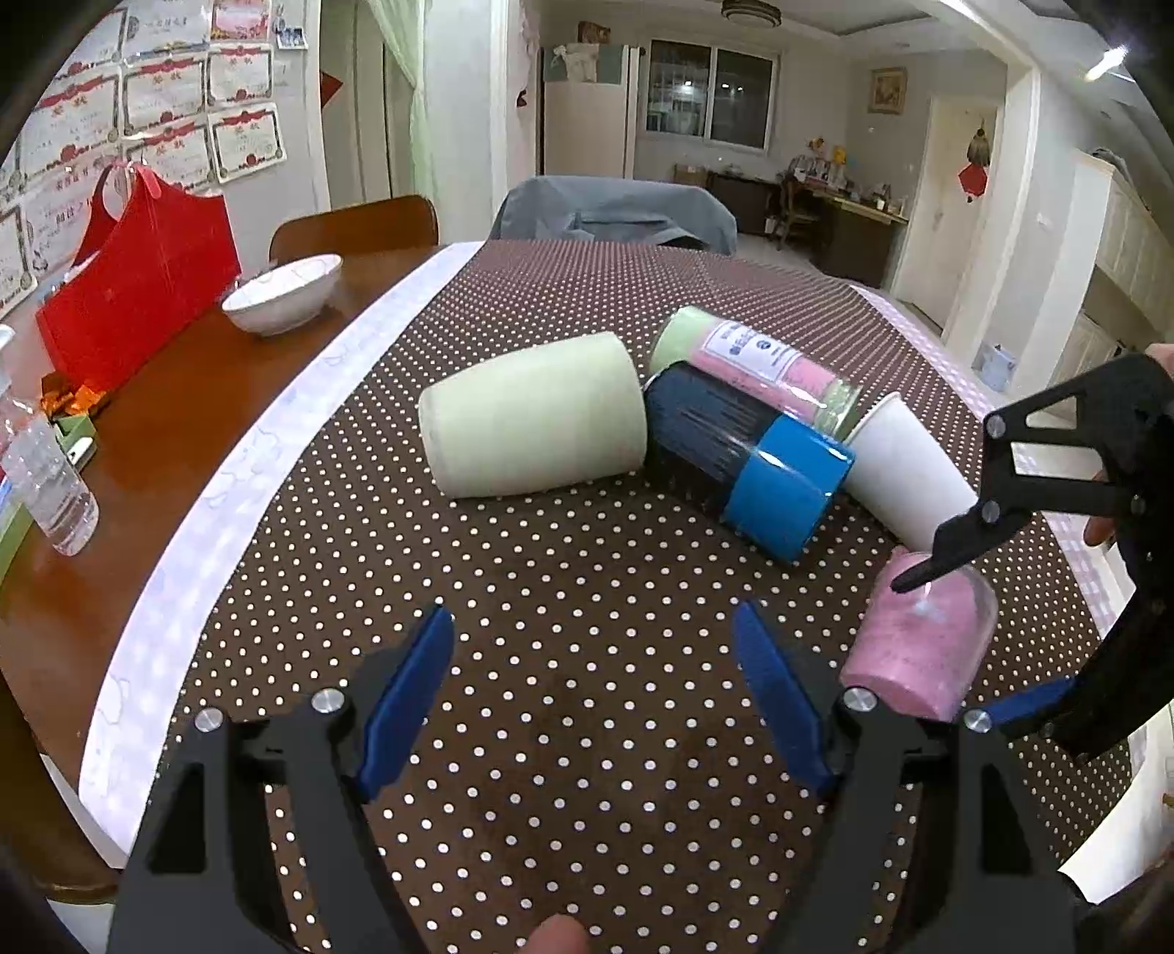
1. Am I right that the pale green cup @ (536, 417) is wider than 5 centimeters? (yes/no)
Yes
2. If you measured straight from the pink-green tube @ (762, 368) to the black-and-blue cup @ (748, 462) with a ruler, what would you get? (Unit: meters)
Roughly 0.083 meters
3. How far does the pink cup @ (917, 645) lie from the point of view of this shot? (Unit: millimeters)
Roughly 126 millimeters
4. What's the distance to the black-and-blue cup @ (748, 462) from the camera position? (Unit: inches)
Roughly 7.7 inches
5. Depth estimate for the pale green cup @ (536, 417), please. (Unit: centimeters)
Roughly 20.6 centimeters
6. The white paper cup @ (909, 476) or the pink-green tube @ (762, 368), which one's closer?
The white paper cup
